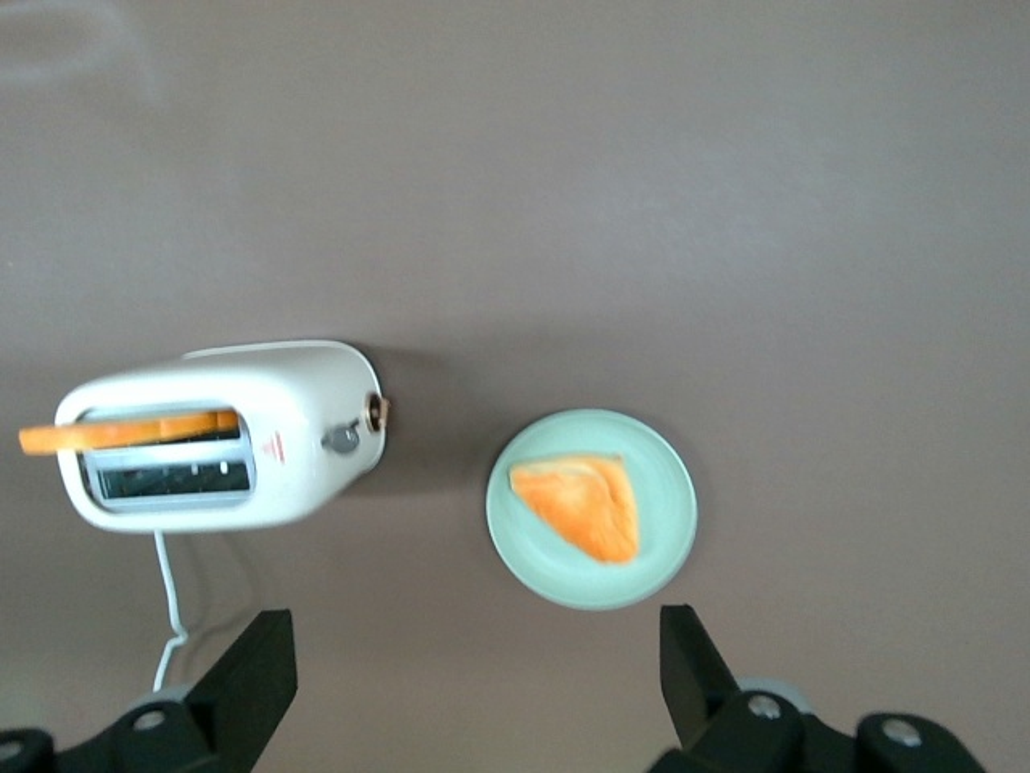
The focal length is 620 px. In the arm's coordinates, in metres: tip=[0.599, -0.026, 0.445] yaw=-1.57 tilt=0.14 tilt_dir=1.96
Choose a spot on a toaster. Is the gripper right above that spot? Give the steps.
Toaster: at (306, 430)
Where the gripper would land: (573, 358)
Error right in the image ~ -0.194 m
Error up in the image ~ -0.033 m
Image right, in the arm's axes = (cos(yaw), sin(yaw)) = (cos(-1.57), sin(-1.57)) = (0.001, -1.000)
Image up, in the arm's axes = (-sin(yaw), cos(yaw)) = (1.000, 0.001)
Move = error right * image right + error up * image up = -0.194 * (0.001, -1.000) + (-0.033) * (1.000, 0.001) = (-0.033, 0.194) m
Goal = tip + move = (0.599, -0.026) + (-0.033, 0.194) = (0.566, 0.168) m
Distance to move = sqrt((-0.033)**2 + 0.194**2) = 0.197 m
Lined up (within 0.02 m)? 0.197 >= 0.02, so no
